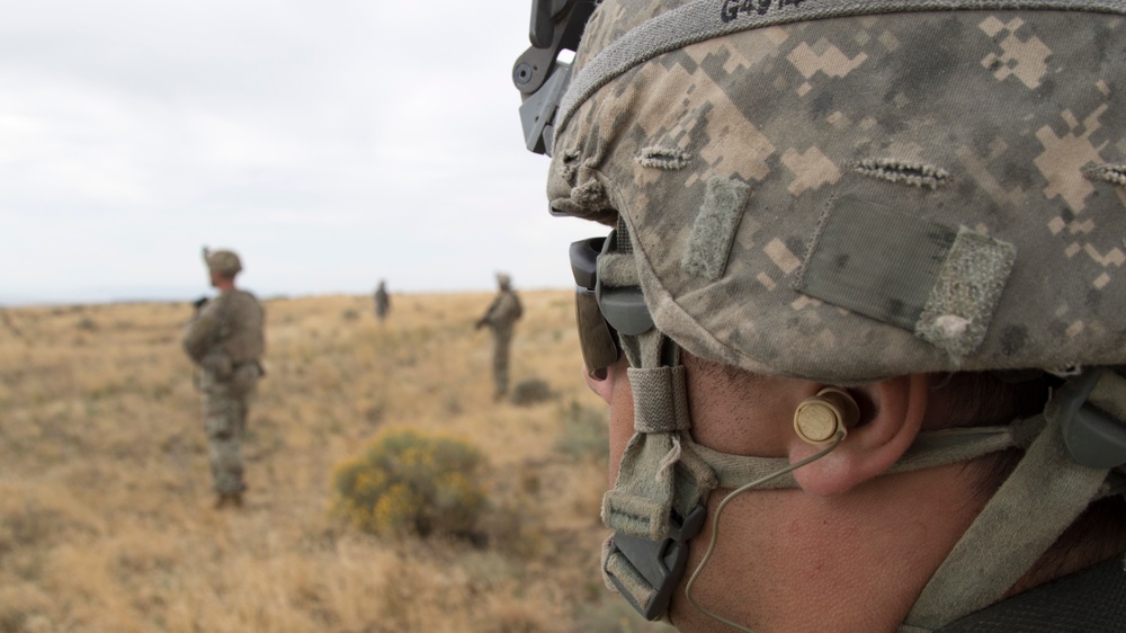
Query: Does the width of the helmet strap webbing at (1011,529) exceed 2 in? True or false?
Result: false
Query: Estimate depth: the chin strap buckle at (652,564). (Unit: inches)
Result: 17.6
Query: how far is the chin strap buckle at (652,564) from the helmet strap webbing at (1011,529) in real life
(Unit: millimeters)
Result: 157
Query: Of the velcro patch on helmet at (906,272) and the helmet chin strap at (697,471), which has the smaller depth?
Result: velcro patch on helmet
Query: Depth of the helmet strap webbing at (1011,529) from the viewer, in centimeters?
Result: 37.3
